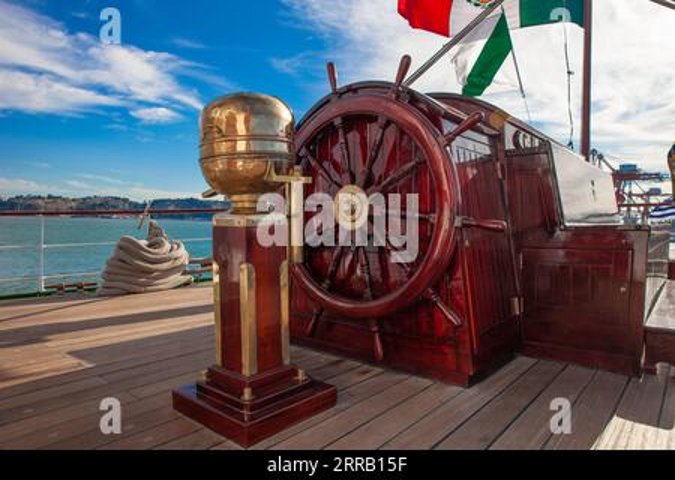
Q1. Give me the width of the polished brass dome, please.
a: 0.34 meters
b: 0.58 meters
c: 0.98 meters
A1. a: 0.34 meters

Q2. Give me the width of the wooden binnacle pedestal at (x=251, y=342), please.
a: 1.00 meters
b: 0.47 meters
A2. b: 0.47 meters

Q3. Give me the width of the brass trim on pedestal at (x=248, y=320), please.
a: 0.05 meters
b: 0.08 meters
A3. a: 0.05 meters

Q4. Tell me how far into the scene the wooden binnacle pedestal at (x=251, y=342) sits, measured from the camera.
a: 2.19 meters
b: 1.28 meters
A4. a: 2.19 meters

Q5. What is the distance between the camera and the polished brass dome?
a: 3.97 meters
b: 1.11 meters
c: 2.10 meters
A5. c: 2.10 meters

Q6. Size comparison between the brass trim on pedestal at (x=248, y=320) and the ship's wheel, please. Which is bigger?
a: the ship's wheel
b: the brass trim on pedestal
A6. a: the ship's wheel

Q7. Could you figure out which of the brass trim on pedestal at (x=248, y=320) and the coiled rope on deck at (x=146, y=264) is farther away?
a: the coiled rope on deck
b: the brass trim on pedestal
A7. a: the coiled rope on deck

